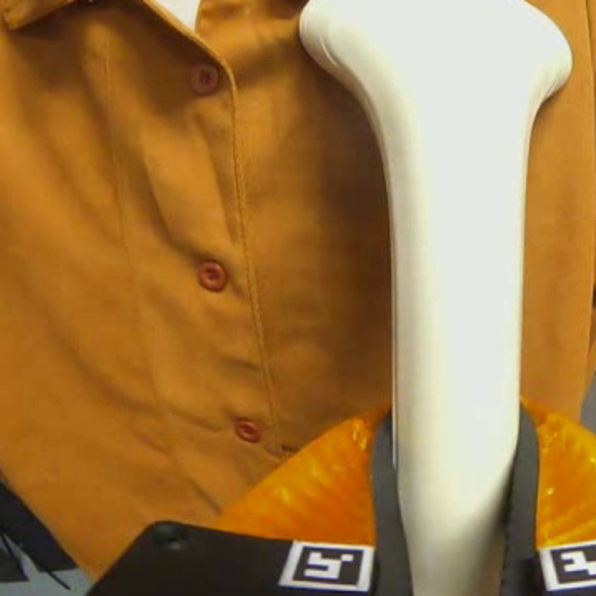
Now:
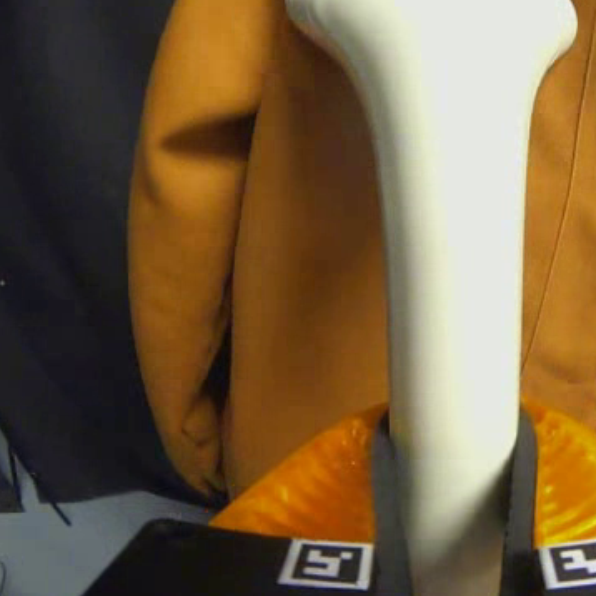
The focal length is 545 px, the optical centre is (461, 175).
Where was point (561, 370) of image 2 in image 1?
[197, 419]
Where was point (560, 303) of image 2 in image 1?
[160, 362]
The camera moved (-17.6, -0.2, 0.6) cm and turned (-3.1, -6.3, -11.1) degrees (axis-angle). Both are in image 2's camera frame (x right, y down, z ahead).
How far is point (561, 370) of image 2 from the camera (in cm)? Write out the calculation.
In image 1: (197, 419)
Lens distortion: too large to triangulate
Estimated depth: about 23.4 cm
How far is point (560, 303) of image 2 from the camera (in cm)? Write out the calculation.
In image 1: (160, 362)
Lens distortion: too large to triangulate
Estimated depth: about 22.9 cm
